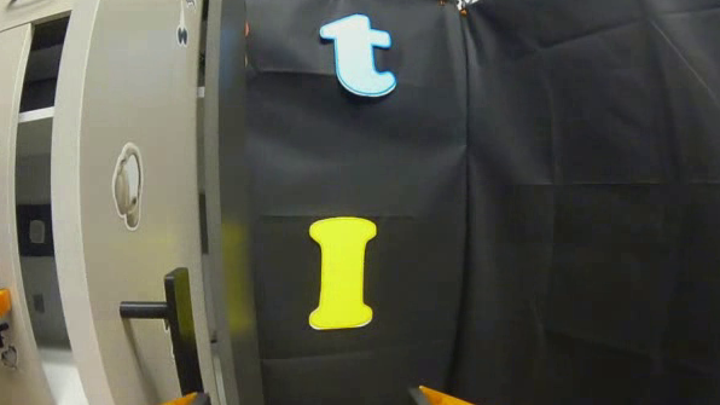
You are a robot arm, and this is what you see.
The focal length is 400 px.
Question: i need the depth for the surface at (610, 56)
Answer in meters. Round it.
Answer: The camera is 0.65 m from the surface at (610, 56).

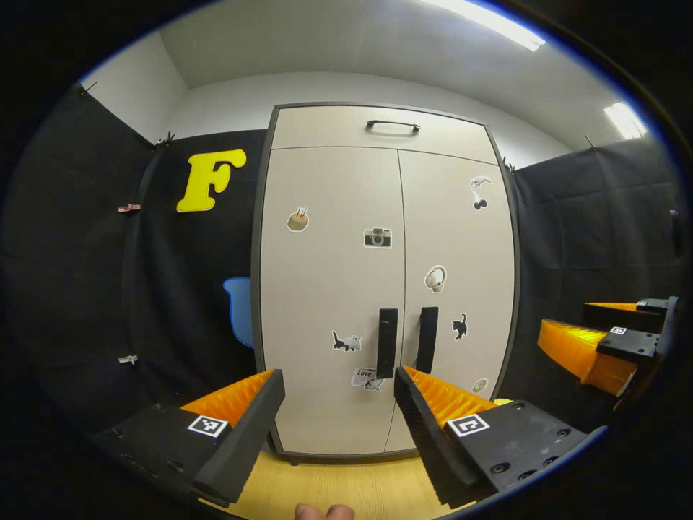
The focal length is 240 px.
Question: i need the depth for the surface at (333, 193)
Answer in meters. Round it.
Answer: The camera is 0.40 m from the surface at (333, 193).

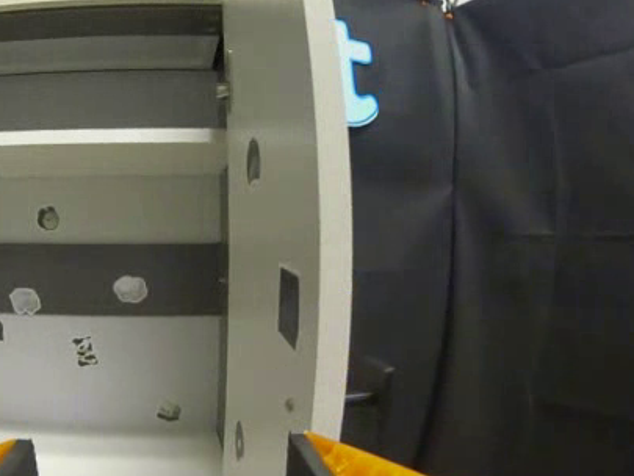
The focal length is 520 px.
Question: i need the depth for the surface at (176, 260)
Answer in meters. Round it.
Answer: The camera is 0.71 m from the surface at (176, 260).

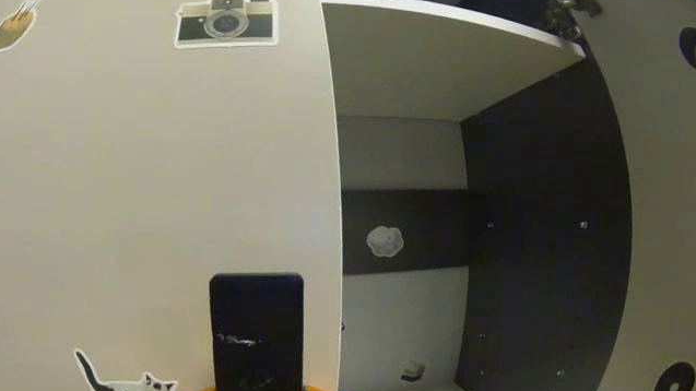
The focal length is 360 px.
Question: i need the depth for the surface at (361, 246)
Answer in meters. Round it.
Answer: The camera is 0.47 m from the surface at (361, 246).

